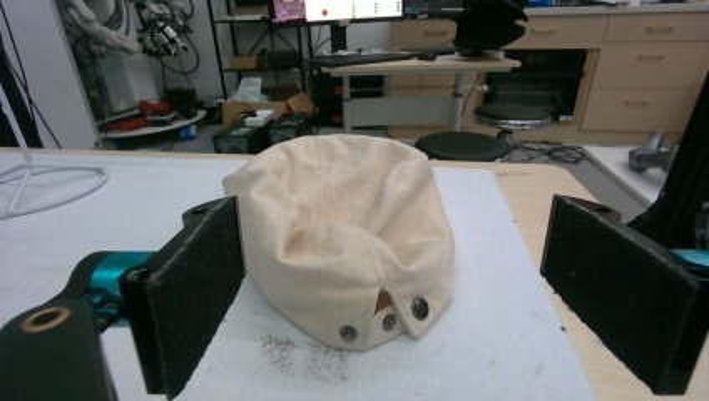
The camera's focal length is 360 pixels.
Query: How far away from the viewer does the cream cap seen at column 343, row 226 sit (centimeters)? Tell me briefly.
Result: 24 cm.
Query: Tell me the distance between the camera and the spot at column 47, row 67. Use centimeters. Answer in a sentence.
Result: It's about 204 cm away.
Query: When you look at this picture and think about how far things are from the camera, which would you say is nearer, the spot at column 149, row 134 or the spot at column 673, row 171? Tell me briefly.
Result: The spot at column 673, row 171, it seems.
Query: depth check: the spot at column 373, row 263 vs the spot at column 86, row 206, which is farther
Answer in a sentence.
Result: The spot at column 86, row 206 is farther.
